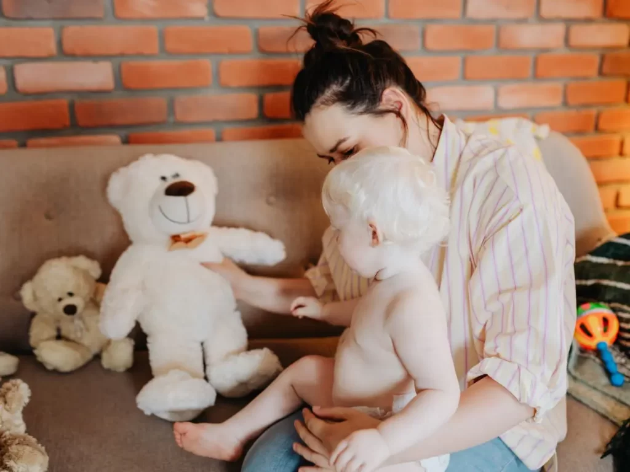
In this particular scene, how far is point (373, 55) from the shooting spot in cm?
106

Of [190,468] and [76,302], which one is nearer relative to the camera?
[190,468]

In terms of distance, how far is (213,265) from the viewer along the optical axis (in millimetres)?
1308

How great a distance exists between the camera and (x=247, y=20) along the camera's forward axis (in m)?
1.56

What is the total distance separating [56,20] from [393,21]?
87 centimetres

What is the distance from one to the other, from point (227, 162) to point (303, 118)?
38 cm

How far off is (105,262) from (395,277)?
2.58 feet

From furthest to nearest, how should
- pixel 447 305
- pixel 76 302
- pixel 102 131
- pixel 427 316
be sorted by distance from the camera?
pixel 102 131, pixel 76 302, pixel 447 305, pixel 427 316

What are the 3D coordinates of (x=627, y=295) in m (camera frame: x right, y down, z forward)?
(0.62, 0.12, 1.20)

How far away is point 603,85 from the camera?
6.13ft

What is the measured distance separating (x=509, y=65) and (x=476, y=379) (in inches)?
45.5

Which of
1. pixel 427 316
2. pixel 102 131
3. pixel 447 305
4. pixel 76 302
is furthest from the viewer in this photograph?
pixel 102 131

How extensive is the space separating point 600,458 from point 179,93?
126 cm

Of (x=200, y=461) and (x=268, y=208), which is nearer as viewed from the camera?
(x=200, y=461)

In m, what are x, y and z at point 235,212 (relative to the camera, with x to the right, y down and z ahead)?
(-0.19, -0.06, 1.42)

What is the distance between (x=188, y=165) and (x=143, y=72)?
0.42 m

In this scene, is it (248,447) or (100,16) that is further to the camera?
(100,16)

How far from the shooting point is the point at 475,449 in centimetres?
96

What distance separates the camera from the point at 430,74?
172 cm

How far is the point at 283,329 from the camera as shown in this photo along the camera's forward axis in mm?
1460

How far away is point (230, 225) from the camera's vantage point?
1420 mm

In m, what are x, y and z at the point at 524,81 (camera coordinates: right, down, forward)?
(0.63, -0.46, 1.80)

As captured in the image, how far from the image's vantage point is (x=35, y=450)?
0.96 m
